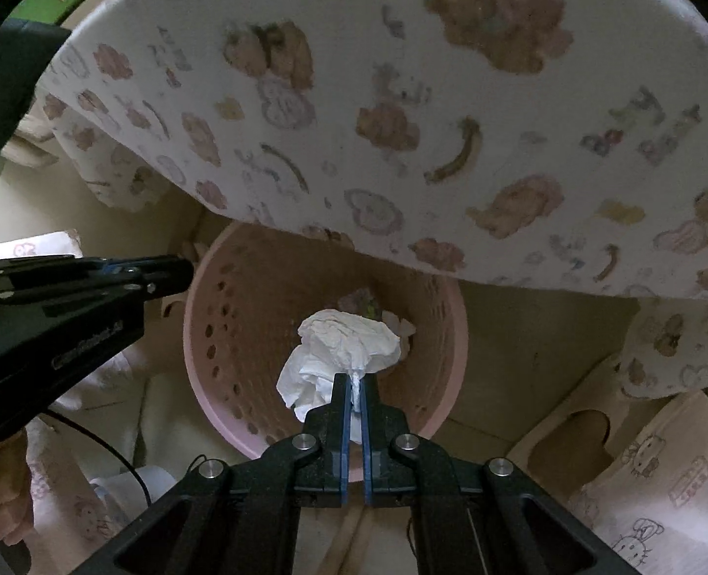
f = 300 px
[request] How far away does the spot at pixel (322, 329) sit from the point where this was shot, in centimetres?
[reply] Around 13 centimetres.
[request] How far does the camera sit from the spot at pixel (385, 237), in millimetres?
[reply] Around 169 millimetres.
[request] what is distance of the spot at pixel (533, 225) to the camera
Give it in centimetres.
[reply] Around 11 centimetres.
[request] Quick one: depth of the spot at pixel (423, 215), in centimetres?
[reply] Around 14 centimetres.
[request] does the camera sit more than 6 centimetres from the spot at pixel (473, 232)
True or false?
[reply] True.
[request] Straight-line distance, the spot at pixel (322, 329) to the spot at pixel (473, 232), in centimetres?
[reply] Around 8 centimetres.
